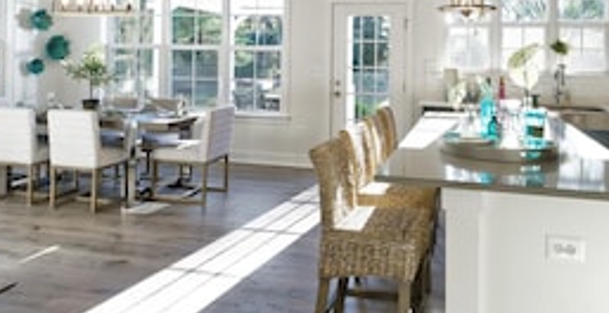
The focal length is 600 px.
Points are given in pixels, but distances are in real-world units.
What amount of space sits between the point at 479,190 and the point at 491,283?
0.35m

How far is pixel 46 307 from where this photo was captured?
328 centimetres

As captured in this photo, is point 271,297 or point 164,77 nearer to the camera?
point 271,297

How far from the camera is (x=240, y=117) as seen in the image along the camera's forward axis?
7471mm

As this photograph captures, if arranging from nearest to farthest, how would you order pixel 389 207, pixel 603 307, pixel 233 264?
pixel 603 307 → pixel 389 207 → pixel 233 264

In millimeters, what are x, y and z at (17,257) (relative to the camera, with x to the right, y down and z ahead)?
(-1797, 615, 4040)

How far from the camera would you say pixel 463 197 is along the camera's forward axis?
205 centimetres

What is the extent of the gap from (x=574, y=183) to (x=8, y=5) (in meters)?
7.20

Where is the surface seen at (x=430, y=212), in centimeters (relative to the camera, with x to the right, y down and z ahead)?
(61, 26, 289)

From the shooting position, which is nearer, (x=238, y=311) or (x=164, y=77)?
(x=238, y=311)

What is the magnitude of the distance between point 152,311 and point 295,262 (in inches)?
39.6

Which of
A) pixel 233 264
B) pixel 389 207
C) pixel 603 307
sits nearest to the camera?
pixel 603 307

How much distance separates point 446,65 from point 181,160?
3.03 metres

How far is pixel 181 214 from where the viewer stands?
5080 mm

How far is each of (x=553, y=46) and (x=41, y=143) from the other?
4.96m

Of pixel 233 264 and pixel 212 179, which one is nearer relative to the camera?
pixel 233 264

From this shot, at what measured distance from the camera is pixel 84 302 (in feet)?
10.9

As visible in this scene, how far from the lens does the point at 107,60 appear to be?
7.90 metres

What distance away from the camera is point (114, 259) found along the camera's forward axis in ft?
13.1

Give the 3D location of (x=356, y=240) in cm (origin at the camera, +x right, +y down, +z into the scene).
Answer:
(21, 32, 240)

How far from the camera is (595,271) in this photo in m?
1.99

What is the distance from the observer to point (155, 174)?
560cm

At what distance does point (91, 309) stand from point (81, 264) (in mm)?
738
